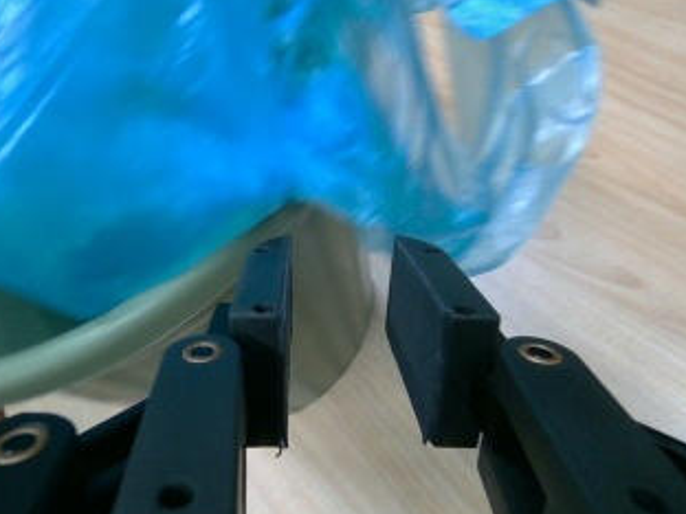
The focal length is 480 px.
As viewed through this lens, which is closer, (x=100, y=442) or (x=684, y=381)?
(x=100, y=442)

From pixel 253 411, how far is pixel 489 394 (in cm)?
3.7

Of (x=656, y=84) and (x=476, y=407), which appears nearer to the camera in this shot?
(x=476, y=407)

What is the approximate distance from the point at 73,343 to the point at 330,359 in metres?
0.175

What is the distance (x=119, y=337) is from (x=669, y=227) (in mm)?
308

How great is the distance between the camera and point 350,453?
267 millimetres

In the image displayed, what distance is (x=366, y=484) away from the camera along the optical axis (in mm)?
258

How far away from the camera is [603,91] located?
349mm

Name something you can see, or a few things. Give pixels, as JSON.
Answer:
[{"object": "bag", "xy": [157, 137]}]

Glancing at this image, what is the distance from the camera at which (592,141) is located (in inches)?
13.08

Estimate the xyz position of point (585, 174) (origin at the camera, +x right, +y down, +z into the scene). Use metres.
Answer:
(0.154, -0.053, 0.322)

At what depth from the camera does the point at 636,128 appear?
0.330m

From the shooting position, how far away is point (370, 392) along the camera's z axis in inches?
11.11

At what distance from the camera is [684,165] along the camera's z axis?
0.311 meters

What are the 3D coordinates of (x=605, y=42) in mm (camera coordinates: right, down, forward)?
(191, -157, 369)

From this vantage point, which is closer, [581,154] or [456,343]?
[456,343]

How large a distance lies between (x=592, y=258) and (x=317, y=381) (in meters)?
0.176

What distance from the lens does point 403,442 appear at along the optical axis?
26.6 cm
